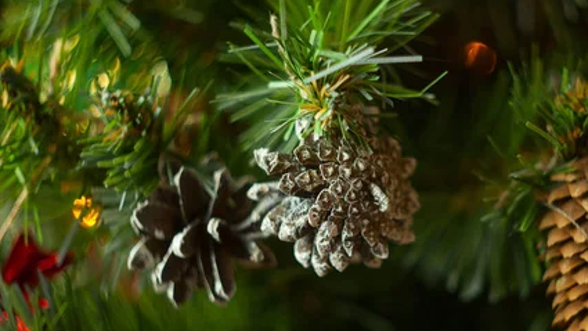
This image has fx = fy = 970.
depth of the silver pine cone @ (341, 201) (centimetres): 32.0
line length the silver pine cone @ (341, 201) to the evergreen sprig @ (327, 43) (centimetres): 5.3
true width of the silver pine cone @ (341, 201) (centimetres): 5.6
